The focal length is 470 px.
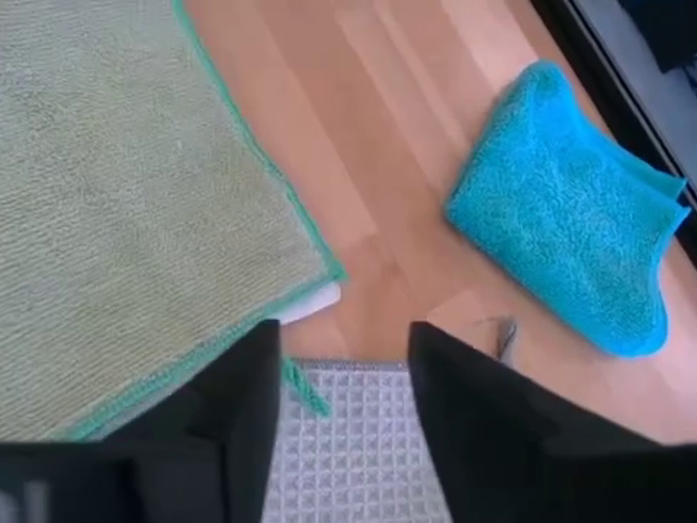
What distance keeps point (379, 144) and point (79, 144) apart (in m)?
0.149

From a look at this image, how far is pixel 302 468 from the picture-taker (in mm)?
189

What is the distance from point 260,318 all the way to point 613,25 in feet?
8.952

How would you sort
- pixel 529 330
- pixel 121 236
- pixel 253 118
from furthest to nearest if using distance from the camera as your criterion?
pixel 529 330 > pixel 253 118 > pixel 121 236

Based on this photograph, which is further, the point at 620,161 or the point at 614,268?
the point at 620,161

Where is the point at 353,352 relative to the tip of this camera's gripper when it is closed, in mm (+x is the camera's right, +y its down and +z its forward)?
(0, 23, 107)

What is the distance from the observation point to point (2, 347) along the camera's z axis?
0.153 meters

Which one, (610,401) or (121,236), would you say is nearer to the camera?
(121,236)

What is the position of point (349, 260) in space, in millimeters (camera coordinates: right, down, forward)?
(0, 0, 230)

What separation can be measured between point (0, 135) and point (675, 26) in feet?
9.488

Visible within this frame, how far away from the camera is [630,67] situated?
225.4 cm

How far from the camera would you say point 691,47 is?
90.74 inches

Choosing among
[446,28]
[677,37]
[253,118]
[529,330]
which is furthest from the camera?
[677,37]

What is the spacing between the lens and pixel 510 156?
283 mm

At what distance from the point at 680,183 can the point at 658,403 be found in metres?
0.146

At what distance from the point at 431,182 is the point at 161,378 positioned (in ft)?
0.576

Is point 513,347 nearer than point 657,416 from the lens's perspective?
Yes

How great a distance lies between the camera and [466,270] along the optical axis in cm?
26.3

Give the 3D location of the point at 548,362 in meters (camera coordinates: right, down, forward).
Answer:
(0.109, 0.055, 0.269)

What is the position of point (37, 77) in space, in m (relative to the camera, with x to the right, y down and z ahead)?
(-0.130, -0.077, 0.187)

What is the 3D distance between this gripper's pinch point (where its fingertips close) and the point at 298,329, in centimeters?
10.2

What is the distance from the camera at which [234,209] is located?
0.211 metres

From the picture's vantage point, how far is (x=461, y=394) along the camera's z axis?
0.081 metres

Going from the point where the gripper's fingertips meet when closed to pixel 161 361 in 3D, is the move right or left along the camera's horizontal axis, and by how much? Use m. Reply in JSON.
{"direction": "left", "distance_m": 0.073}

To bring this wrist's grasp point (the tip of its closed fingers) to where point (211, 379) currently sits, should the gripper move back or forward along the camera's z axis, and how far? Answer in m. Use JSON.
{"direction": "back", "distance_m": 0.037}

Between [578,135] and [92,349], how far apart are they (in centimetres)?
30.9

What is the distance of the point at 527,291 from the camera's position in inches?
10.95
